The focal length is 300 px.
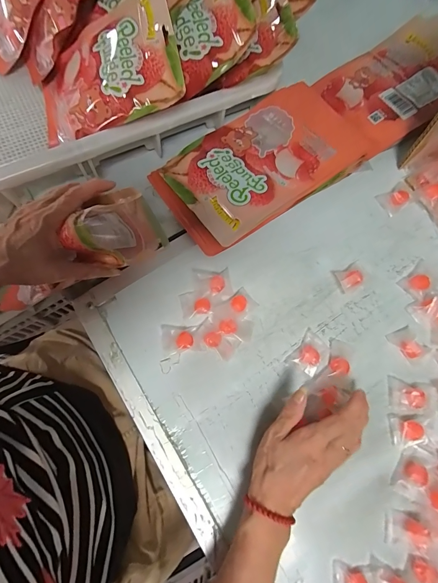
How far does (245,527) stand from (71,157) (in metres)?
0.436

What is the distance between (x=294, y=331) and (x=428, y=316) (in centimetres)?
16.8

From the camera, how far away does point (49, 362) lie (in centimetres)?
45.8

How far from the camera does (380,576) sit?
30.5 centimetres

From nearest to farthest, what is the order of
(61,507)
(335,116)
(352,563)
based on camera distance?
(61,507) < (352,563) < (335,116)

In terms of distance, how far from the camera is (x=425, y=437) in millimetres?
343

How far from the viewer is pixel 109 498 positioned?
354mm

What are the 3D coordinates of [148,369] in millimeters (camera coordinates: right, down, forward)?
(-86, 95, 369)

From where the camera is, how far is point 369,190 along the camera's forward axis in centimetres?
43.6

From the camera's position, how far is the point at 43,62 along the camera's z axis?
0.423 meters

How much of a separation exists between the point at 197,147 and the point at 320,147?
0.564 feet

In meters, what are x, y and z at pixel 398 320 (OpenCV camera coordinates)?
(0.229, 0.037, 0.388)

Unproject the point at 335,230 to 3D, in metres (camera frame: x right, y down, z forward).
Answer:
(0.160, -0.084, 0.417)

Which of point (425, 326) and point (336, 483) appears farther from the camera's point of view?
point (425, 326)

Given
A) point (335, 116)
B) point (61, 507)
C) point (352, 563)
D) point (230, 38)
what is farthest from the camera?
point (335, 116)

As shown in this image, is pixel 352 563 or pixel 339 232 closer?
pixel 352 563

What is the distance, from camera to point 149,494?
0.417 metres

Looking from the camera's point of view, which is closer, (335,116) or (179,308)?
(179,308)

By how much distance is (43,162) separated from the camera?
14.02 inches

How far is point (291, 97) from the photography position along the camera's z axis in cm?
45.7

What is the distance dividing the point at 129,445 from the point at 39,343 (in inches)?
8.59

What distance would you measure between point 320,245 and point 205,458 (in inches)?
11.87

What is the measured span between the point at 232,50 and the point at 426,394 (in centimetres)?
46.1
